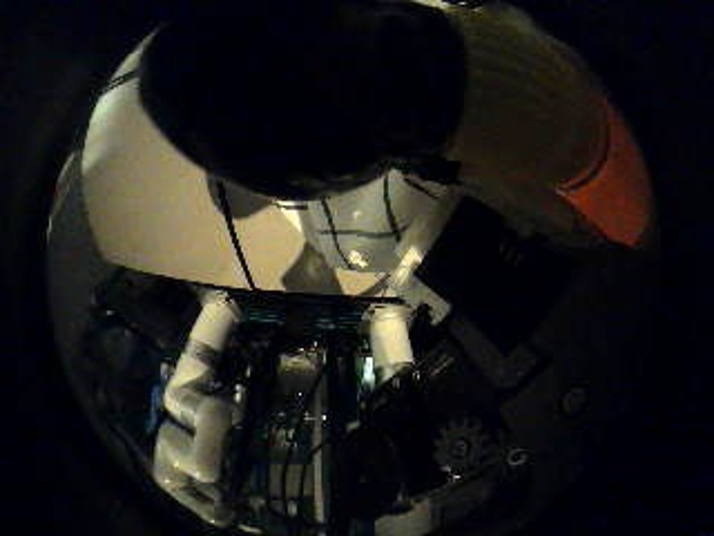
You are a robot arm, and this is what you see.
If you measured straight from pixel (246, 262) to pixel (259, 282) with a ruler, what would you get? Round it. 5 centimeters
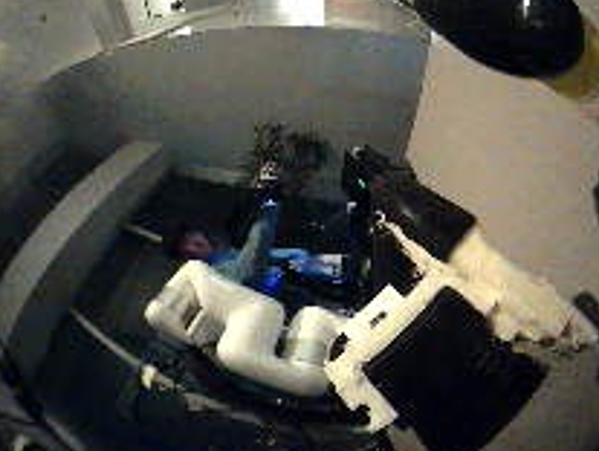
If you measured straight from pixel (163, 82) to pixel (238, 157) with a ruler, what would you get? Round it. 122 centimeters
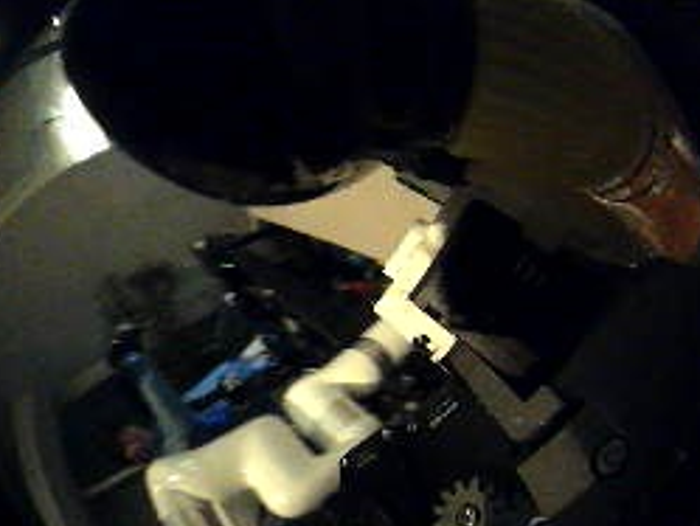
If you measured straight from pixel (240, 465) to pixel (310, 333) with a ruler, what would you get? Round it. 41 centimeters
